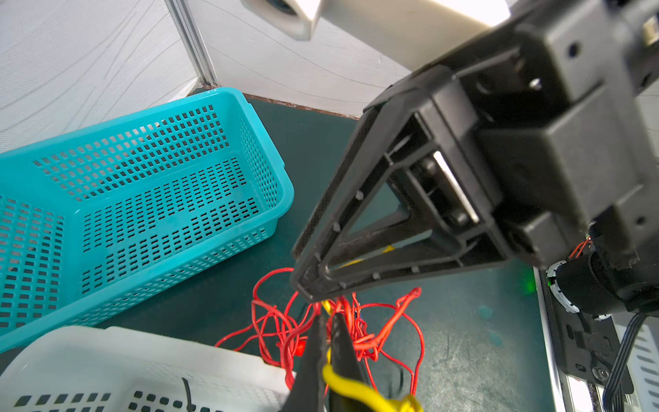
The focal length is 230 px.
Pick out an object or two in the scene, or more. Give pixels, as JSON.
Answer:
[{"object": "yellow cable", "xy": [357, 390]}]

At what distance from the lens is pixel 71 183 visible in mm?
356

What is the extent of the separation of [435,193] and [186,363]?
0.23 metres

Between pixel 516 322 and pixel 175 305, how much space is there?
44.8 cm

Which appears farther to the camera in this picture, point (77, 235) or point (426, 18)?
point (77, 235)

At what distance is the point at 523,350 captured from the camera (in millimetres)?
281

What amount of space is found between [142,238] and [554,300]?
589 millimetres

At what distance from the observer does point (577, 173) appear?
6.1 centimetres

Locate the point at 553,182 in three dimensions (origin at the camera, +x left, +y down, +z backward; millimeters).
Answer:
(-63, -4, -64)

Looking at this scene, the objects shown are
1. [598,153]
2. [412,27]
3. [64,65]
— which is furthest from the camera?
[64,65]

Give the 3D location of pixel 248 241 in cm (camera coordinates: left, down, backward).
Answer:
(10.5, 5.4, -31.5)

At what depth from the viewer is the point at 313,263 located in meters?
0.11

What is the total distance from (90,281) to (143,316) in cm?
10.1

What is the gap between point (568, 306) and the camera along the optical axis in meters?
0.29

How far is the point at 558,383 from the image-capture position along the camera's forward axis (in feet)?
0.87

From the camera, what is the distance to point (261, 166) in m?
0.35

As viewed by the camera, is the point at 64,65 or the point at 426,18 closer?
the point at 426,18

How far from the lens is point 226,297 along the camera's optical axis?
1.029 feet
